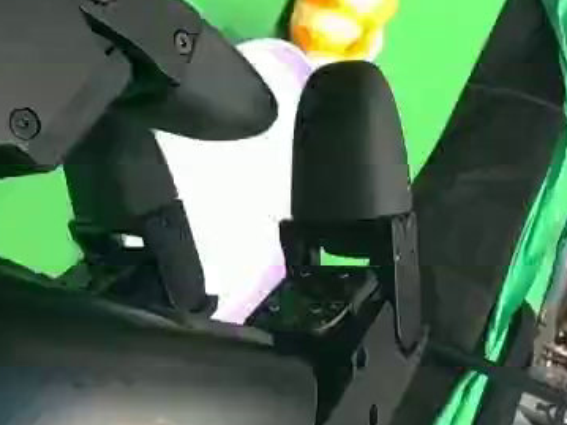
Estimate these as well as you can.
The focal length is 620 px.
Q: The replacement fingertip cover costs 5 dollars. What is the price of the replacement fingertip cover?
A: 5 dollars.
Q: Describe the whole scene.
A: Black, rounded mechanical fingers with visible screws and joints fill much of the view. Behind them are a bright green surface, a very bright white area with a purplish edge, and an orange and yellow object at the top. Dark material and a shiny green strip run down the right side.
Q: Can you tell how far the spot at x=207, y=201 is from the camera, in metres? Number only.
A: 0.362
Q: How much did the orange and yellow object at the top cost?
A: The photo can't tell me that.
Q: What depth would a depth sensor at the camera report for the point near x=237, y=196, in metres? Number only.
A: 0.386
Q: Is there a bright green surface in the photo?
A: Yes, there is.
